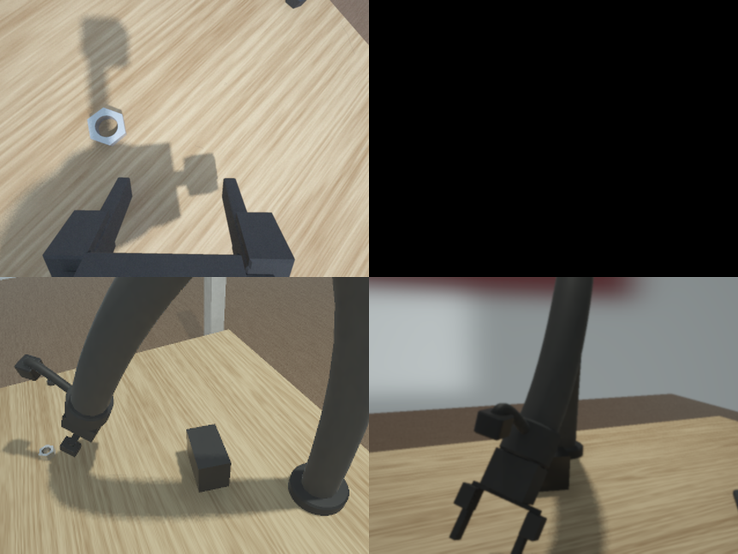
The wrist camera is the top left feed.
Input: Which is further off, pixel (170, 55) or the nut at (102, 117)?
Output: pixel (170, 55)
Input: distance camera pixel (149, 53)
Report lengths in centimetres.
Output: about 18.2 cm
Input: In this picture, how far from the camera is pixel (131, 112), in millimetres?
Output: about 173 mm
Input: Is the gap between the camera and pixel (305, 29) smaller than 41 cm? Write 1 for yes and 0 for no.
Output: 1
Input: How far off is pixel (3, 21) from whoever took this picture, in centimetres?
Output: about 16.1 cm
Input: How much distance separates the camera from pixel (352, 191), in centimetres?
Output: about 21.0 cm
